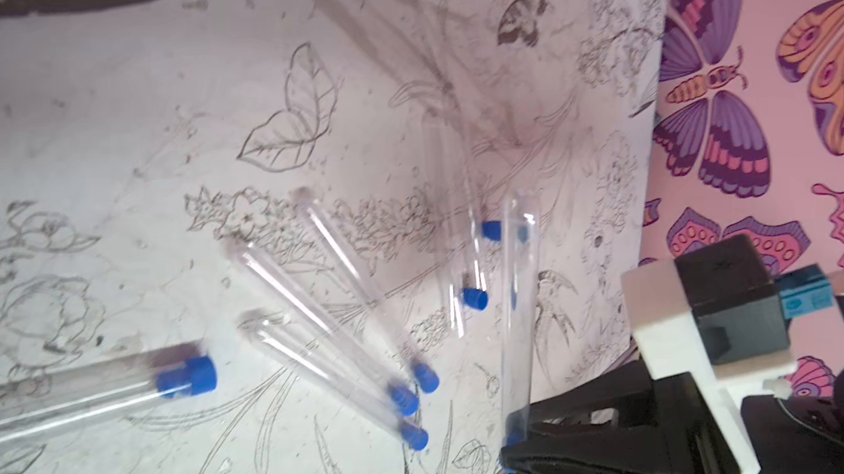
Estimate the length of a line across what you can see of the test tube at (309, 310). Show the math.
True size ≈ 16.0 cm
Endpoints: (229, 237), (417, 410)
Size in pixels = sqrt((417 - 229)^2 + (410 - 237)^2) = 255 px
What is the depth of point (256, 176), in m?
0.206
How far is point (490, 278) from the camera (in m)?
0.369
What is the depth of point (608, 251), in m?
0.574
